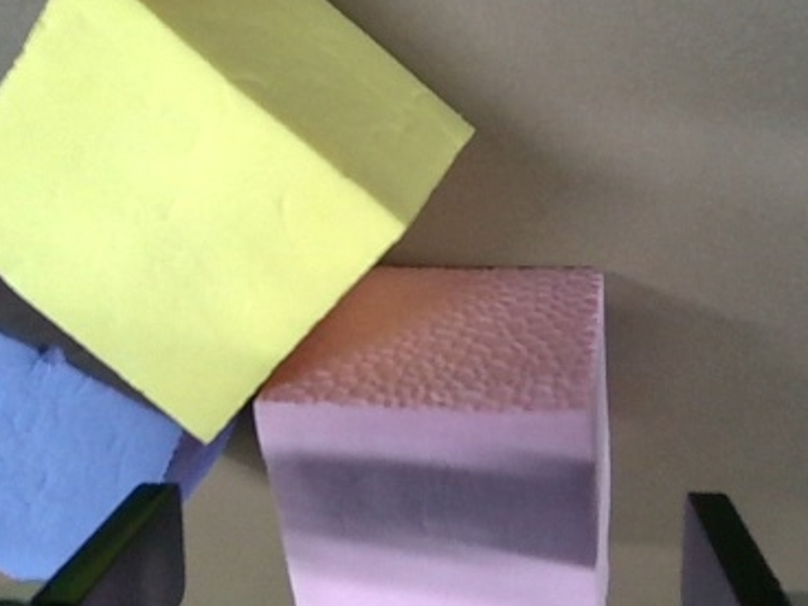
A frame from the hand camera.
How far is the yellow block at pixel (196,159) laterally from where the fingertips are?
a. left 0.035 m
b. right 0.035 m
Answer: a
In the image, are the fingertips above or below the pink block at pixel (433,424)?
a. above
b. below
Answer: b
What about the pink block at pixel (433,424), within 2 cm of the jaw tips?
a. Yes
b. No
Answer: b
